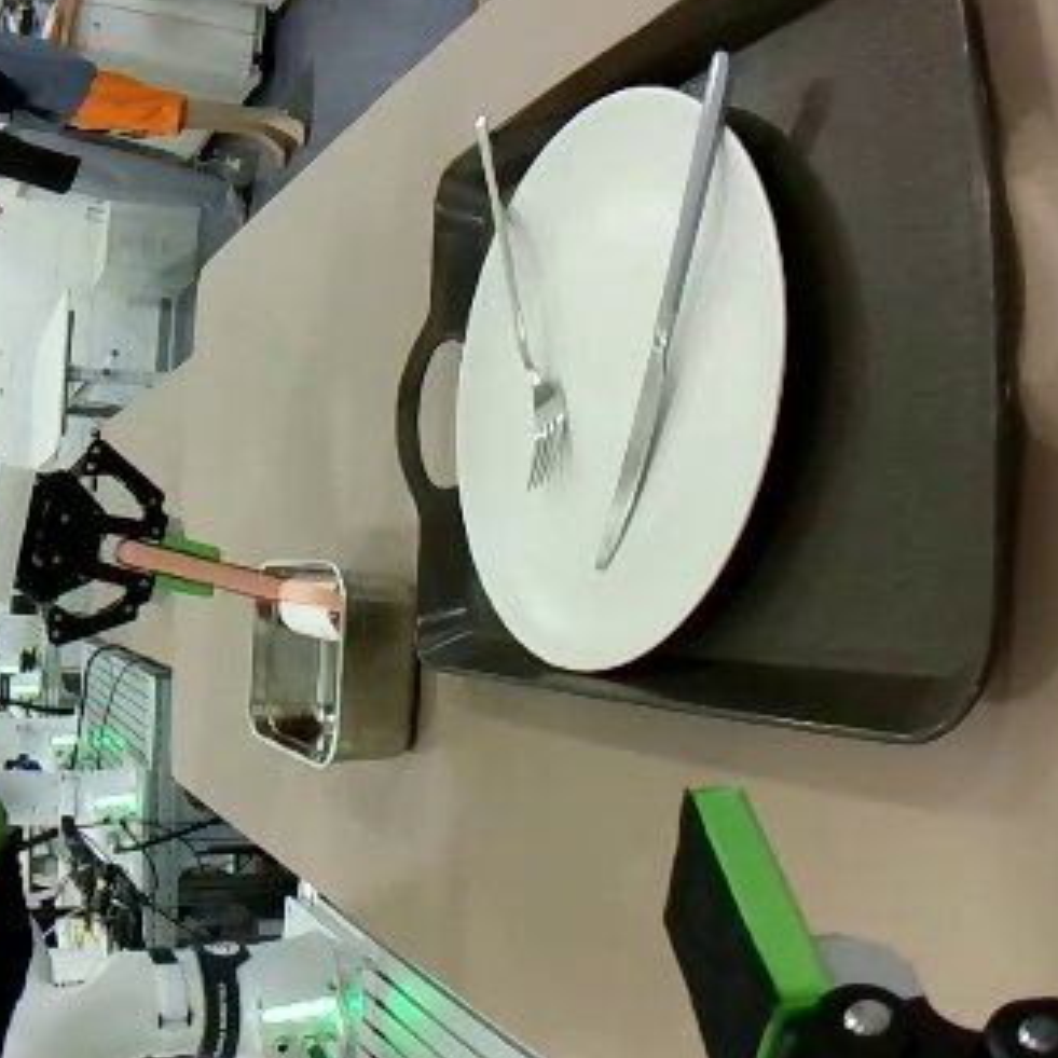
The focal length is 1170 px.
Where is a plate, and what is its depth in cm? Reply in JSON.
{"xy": [596, 202], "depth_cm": 52.9}
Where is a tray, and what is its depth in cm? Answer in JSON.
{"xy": [846, 622], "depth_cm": 38.7}
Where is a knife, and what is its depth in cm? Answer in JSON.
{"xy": [651, 396], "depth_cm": 47.5}
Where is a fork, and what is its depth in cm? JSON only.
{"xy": [551, 412], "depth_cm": 55.7}
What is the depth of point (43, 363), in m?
5.043
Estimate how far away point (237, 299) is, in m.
1.191
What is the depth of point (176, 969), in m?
1.104
